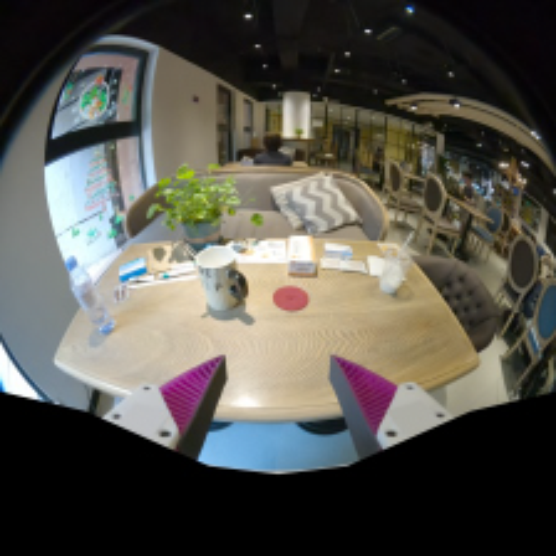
[INFO] the mug span (cm): 15
[INFO] depth of the potted plant (cm): 60
[INFO] farther of the mug and the red coaster: red coaster
